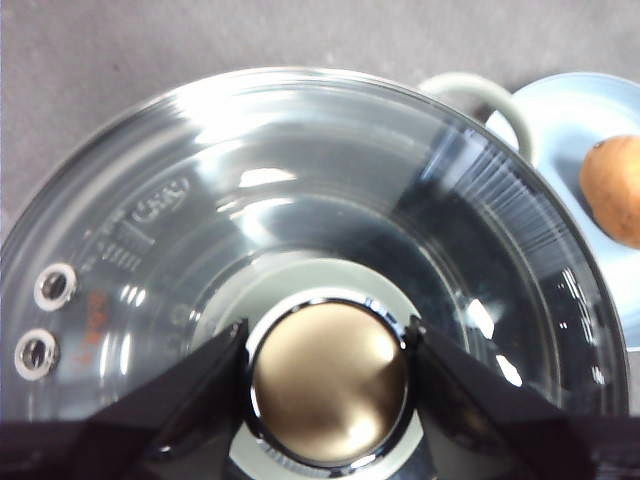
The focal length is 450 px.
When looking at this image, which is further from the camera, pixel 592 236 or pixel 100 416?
pixel 592 236

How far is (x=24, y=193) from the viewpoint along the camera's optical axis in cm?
31.1

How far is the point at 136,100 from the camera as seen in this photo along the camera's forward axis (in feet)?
1.081

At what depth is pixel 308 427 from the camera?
103 millimetres

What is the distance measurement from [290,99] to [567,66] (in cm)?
29.2

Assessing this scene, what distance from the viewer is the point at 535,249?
18.3cm

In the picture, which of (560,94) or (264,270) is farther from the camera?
(560,94)

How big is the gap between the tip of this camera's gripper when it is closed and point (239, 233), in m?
0.068

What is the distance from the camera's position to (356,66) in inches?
13.76

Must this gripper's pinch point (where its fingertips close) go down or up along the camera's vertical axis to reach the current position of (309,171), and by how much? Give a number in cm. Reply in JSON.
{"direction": "up", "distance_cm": 5.5}

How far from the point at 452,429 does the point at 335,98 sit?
0.415 ft

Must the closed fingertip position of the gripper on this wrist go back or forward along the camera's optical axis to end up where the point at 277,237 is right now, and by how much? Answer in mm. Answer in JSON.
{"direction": "forward", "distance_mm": 52}

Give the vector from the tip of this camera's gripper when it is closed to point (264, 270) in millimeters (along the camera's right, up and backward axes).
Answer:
(-25, 15, -49)

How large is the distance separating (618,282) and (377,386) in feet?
0.968

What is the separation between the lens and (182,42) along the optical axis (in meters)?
0.341

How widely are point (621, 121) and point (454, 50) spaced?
0.139m

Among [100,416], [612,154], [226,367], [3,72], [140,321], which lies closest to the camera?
[100,416]

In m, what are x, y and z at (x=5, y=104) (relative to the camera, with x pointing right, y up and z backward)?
(-0.228, 0.096, -0.322)

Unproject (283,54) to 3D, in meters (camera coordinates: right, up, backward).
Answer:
(-0.033, 0.142, -0.346)

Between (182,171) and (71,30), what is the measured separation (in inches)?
9.67

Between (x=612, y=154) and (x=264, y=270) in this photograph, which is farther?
(x=612, y=154)

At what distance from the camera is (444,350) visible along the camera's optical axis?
4.22 inches

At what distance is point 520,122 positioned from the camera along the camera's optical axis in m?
0.216

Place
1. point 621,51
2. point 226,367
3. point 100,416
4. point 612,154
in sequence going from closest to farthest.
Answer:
1. point 100,416
2. point 226,367
3. point 612,154
4. point 621,51

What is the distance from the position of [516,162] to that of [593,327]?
0.230ft

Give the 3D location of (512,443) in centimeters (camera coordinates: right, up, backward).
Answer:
(3.0, -3.3, -7.3)

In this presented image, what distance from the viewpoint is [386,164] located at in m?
0.185
